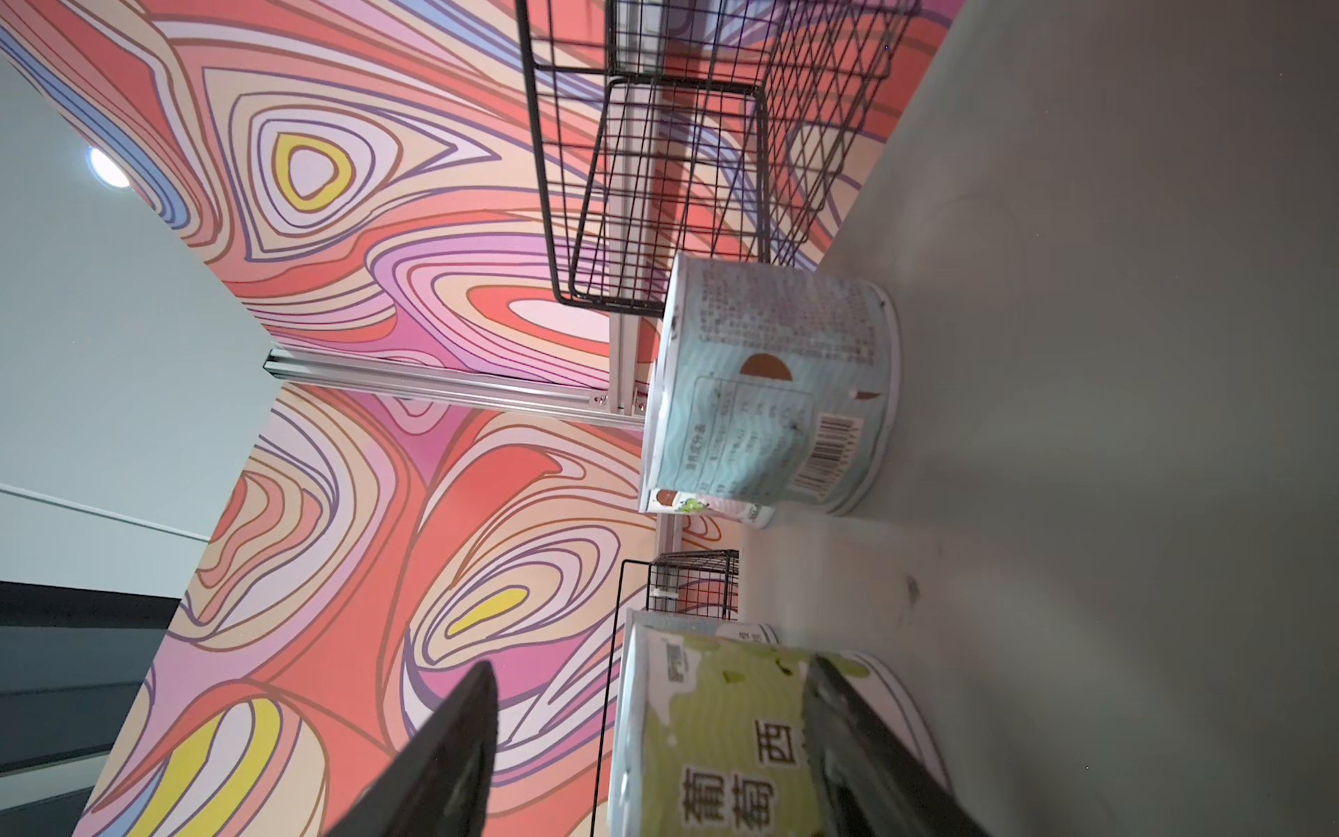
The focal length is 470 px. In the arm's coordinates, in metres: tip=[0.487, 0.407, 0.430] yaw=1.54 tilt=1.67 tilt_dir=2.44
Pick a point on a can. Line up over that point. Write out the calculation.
Can: at (778, 361)
Going straight down, the gripper lands at: (690, 695)
Offset right in the image ≈ 0.075 m
Offset up in the image ≈ 0.016 m
Image right, in the arm's axes = (cos(yaw), sin(yaw)) = (cos(1.54), sin(1.54)) = (0.031, 1.000)
Image up, in the arm's axes = (-sin(yaw), cos(yaw)) = (-1.000, 0.031)
Move = offset right · image right + offset up · image up = 0.075 · (0.031, 1.000) + 0.016 · (-1.000, 0.031) = (-0.014, 0.075) m
Goal = tip + move = (0.487, 0.407) + (-0.014, 0.075) = (0.473, 0.482) m
Distance to move = √((-0.014)² + 0.075²) = 0.076 m
Lined up already (within 0.02 m)? 0.076 ≥ 0.02, so no
